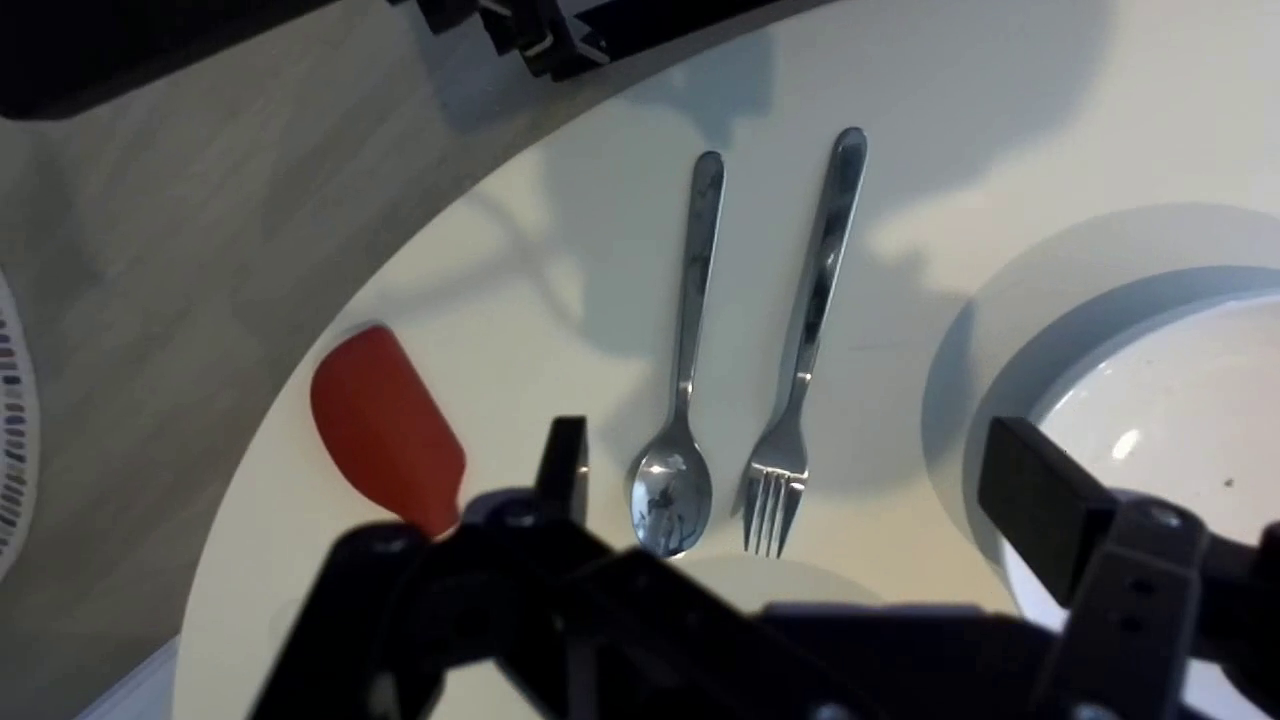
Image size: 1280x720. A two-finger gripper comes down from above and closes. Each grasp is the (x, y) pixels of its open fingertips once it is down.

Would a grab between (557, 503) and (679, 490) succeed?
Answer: No

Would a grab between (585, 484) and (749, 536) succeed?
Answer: Yes

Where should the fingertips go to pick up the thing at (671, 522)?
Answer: [[605, 508], [745, 504]]

